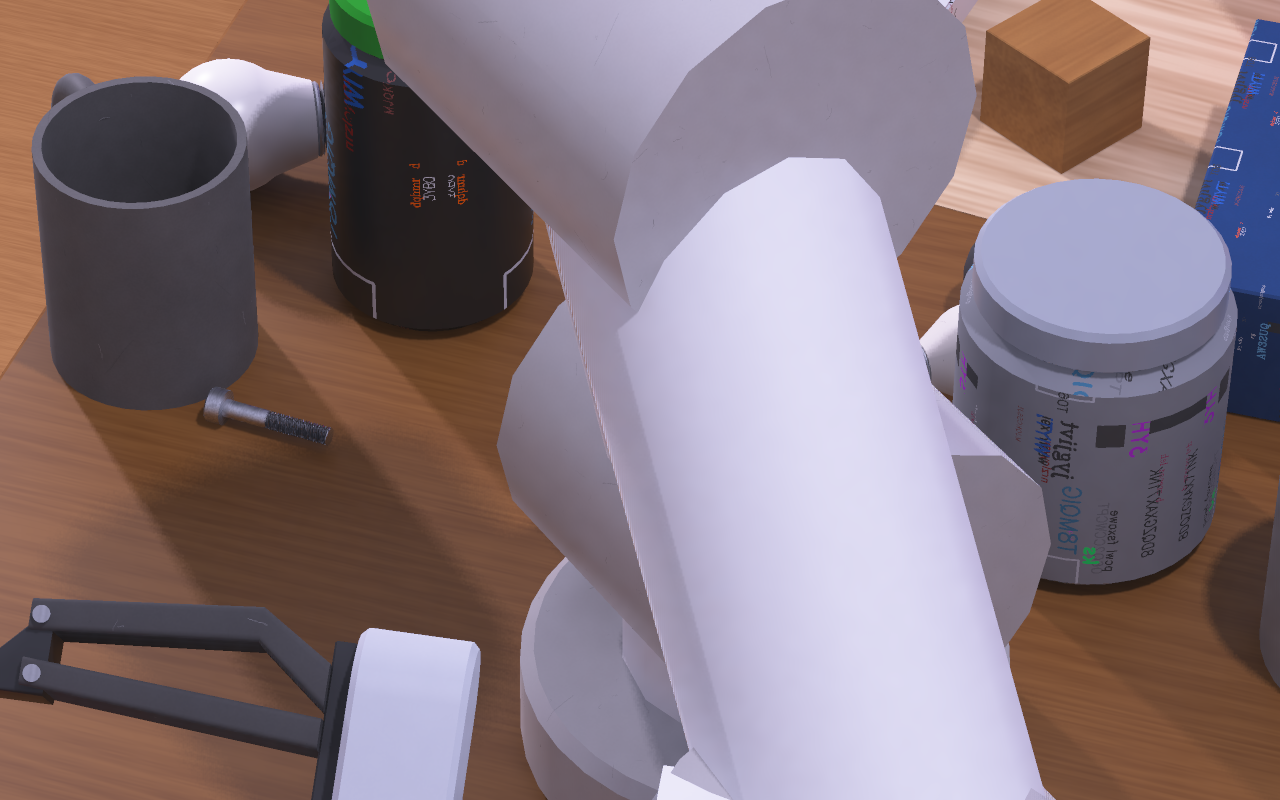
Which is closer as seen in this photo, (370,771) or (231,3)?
(370,771)

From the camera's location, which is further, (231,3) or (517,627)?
(231,3)

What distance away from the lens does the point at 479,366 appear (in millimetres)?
1530

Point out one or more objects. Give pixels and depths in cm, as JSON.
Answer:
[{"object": "jar", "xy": [1103, 368], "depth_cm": 139.5}, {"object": "mug", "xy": [146, 265], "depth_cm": 147.3}]

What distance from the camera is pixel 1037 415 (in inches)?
55.47

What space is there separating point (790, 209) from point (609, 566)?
0.597 feet

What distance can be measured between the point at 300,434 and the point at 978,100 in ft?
0.94

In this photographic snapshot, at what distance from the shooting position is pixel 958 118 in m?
1.21

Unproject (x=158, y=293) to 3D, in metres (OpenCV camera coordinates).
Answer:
(-0.149, -0.033, 1.481)

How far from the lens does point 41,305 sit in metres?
2.72

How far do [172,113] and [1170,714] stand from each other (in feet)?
1.21

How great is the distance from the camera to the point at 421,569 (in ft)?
4.78

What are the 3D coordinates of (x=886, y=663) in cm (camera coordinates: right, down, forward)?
(6.0, 6.4, 116.0)

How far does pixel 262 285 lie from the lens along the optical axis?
1559 millimetres

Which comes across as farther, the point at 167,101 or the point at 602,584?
the point at 167,101

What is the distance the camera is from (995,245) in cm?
141.9

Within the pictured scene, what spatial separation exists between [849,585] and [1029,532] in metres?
0.17

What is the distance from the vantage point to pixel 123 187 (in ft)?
5.03
